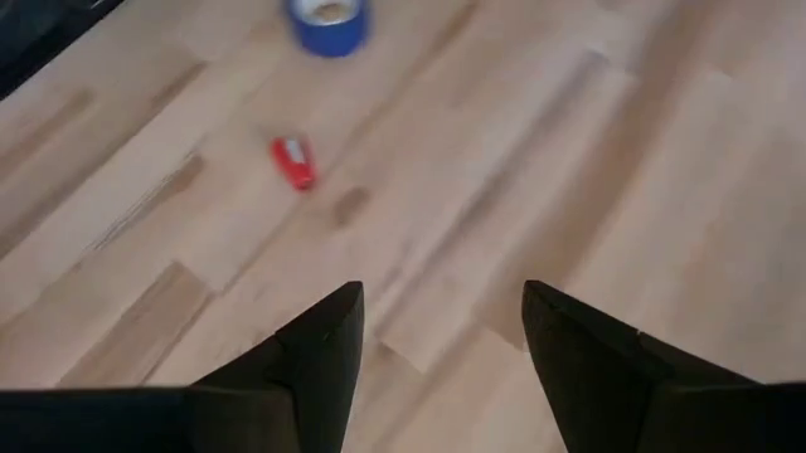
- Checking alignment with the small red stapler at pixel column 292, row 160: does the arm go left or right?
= left
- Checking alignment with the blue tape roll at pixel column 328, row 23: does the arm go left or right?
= left
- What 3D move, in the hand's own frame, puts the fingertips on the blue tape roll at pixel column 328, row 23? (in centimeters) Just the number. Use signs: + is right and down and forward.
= -7.4, -9.2, 24.8
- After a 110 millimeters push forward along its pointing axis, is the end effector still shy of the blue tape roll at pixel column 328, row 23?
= yes
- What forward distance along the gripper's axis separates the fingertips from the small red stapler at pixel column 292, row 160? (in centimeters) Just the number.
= 17.9
